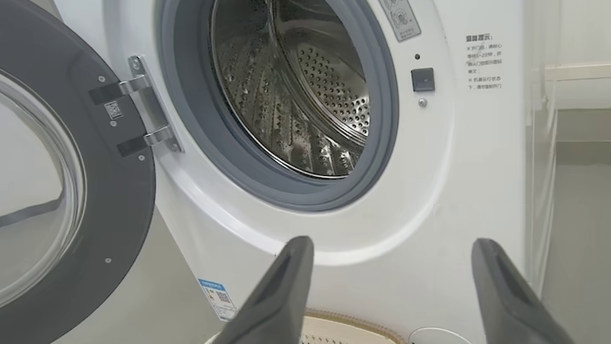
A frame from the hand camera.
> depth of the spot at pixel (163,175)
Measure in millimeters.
684 mm
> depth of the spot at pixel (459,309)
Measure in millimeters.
476 mm
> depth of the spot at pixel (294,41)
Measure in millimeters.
869 mm
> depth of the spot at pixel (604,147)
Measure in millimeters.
975 mm
